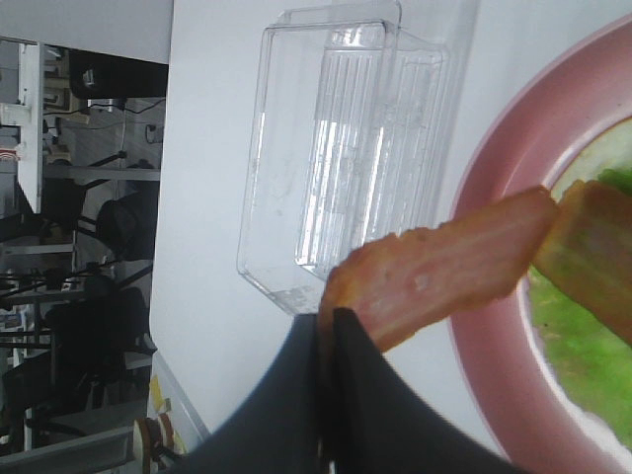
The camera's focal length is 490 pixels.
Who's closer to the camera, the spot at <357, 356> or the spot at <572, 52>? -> The spot at <357, 356> is nearer the lens.
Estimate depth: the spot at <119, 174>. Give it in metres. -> Roughly 2.54 metres from the viewpoint.
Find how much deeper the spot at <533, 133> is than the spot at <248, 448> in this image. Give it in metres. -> Something like 0.15 metres.
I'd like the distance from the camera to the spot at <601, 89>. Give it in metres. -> About 0.20 metres.
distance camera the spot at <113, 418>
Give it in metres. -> Around 2.21 metres.
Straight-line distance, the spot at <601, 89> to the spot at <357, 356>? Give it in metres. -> The distance is about 0.17 metres.
